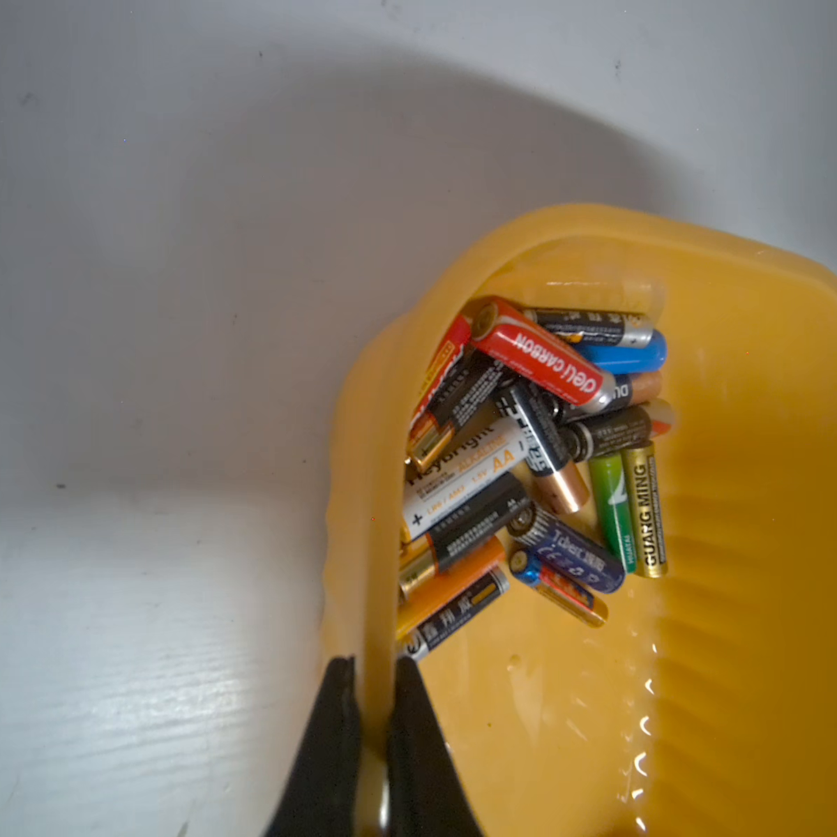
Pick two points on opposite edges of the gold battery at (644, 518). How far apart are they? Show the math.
Actual span: about 4.5 cm
Edge pixels: (637, 446), (651, 577)
Span in the image = sqrt((651 - 637)^2 + (577 - 446)^2) = 132 px
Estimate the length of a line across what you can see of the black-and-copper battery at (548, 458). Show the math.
Actual span: about 4.9 cm
Edge pixels: (509, 380), (575, 511)
Span in the image = sqrt((575 - 509)^2 + (511 - 380)^2) = 147 px
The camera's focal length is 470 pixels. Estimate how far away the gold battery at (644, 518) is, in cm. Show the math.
Depth = focal length * actual span / span in the image = 470 * 4.5 / 132 = 16.0 cm
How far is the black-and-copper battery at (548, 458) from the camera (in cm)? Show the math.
Depth = focal length * actual span / span in the image = 470 * 4.9 / 147 = 15.7 cm
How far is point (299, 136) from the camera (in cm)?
12.7
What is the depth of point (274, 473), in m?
0.133
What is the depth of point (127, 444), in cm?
11.8
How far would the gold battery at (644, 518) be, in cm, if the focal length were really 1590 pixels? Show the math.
Depth = focal length * actual span / span in the image = 1590 * 4.5 / 132 = 54.2 cm
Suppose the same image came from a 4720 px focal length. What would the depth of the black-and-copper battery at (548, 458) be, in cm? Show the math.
Depth = focal length * actual span / span in the image = 4720 * 4.9 / 147 = 157.3 cm
